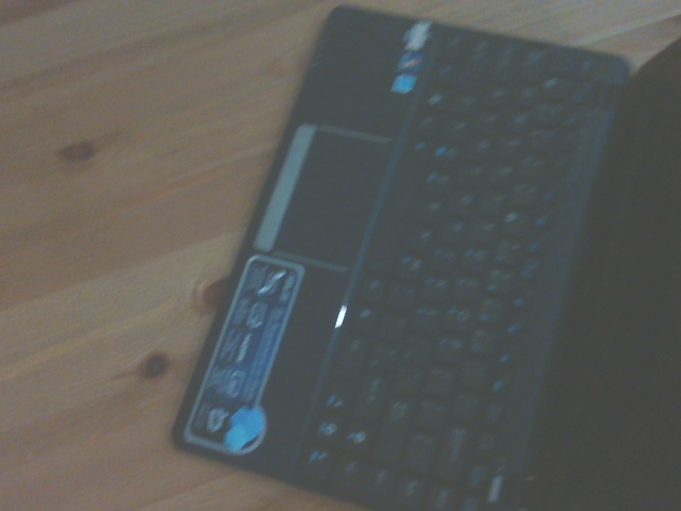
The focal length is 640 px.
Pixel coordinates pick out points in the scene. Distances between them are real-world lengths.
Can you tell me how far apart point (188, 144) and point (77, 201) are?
0.08 m

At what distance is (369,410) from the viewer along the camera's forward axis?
0.36m

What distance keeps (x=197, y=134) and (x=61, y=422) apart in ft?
0.65

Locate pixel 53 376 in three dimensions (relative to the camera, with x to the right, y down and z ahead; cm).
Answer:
(-17.1, 6.8, 39.1)

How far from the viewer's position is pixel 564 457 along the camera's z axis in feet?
1.11

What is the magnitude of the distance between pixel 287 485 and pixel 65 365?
15.3cm

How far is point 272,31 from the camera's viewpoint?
1.483ft

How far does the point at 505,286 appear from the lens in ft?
1.23

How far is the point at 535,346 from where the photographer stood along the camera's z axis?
36.5cm

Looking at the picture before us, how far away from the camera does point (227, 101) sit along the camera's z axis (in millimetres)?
439

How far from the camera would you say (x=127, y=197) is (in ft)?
1.38

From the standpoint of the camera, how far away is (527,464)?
35.2cm

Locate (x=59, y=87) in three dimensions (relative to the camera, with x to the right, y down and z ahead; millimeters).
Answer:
(-191, -120, 446)

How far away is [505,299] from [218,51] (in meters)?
0.26

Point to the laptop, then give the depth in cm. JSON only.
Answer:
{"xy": [447, 277], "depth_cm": 37.8}
